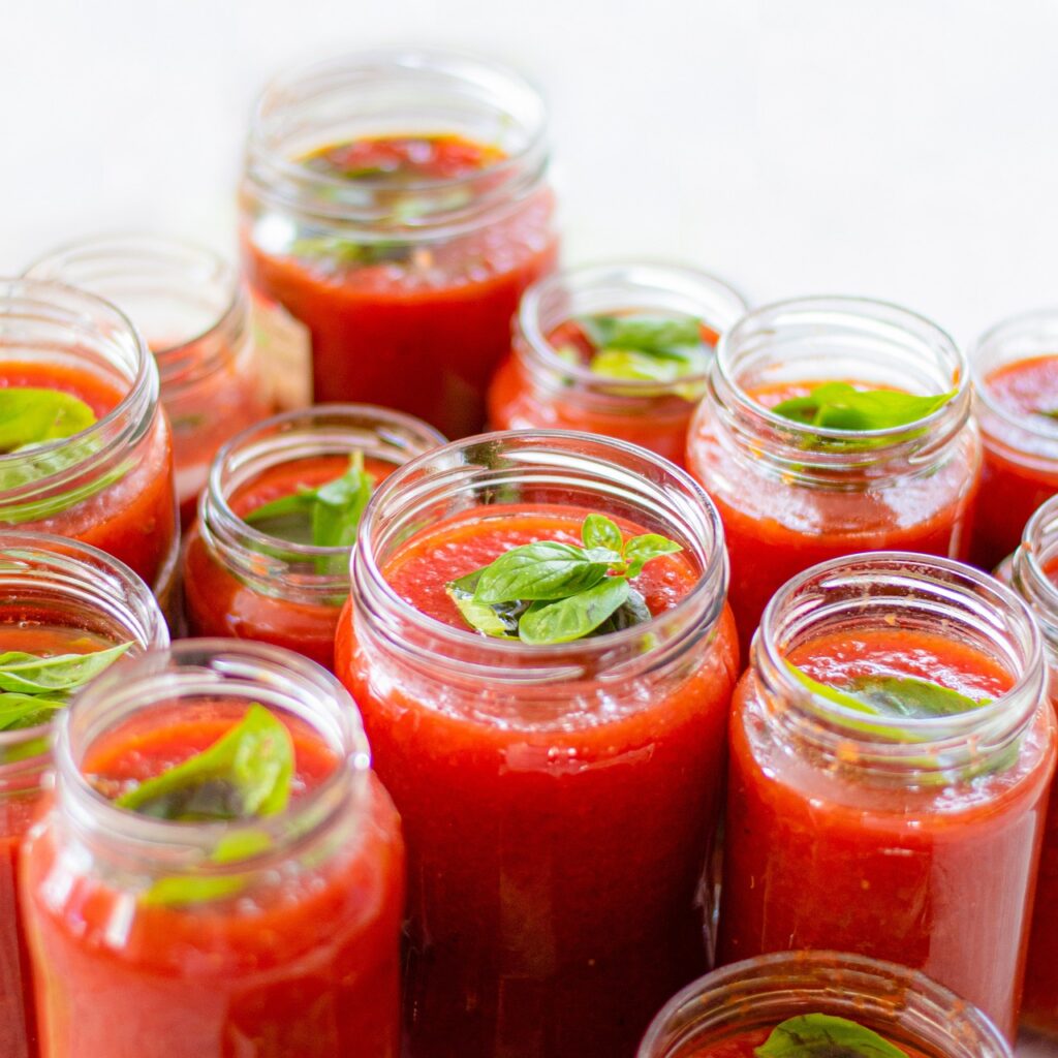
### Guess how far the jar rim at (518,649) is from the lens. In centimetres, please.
49 cm

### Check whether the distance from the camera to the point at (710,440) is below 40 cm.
no

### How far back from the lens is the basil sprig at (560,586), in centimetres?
51 cm

